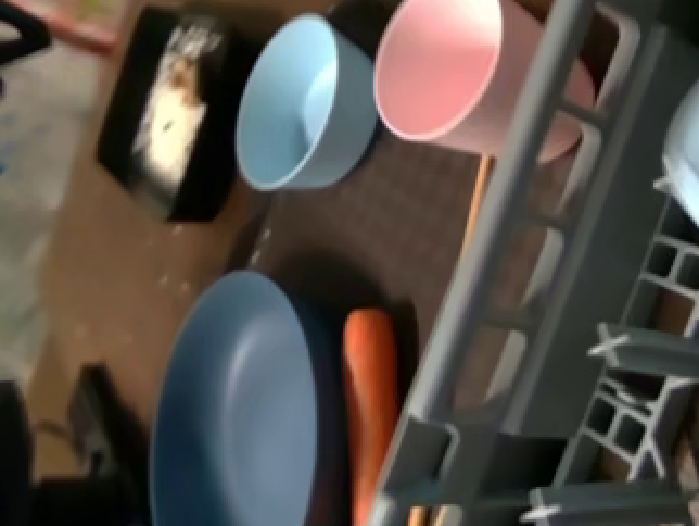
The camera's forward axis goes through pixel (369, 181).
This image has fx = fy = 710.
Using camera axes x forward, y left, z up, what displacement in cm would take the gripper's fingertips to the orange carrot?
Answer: (29.1, 0.0, -5.0)
